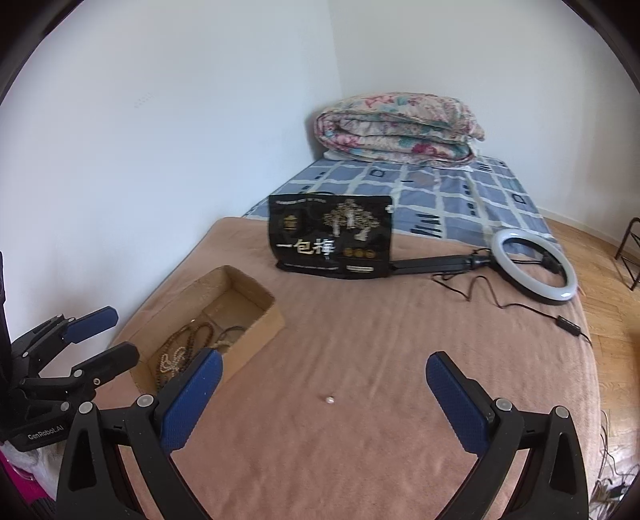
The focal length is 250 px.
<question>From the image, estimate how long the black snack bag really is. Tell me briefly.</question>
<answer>around 23.1 cm</answer>
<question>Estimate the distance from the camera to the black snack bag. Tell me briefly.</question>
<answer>Roughly 45.4 cm from the viewpoint.</answer>
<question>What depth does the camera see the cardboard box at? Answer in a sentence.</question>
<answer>It's 45.8 cm away.</answer>
